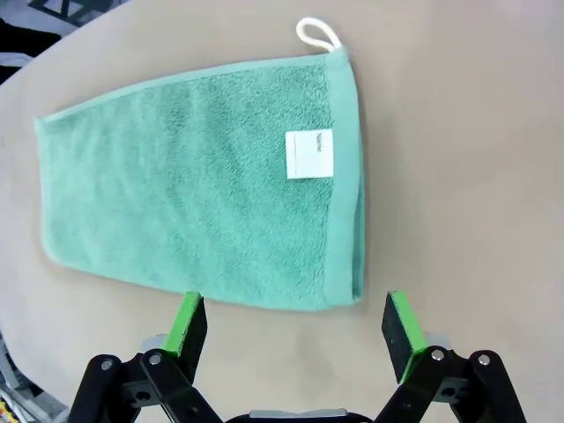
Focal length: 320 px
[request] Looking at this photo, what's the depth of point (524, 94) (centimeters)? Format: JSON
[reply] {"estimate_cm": 16.2}
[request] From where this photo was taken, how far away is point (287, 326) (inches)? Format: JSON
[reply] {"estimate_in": 9.7}
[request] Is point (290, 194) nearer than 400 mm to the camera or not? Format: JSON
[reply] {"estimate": true}
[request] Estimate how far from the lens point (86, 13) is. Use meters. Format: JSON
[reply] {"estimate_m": 1.244}
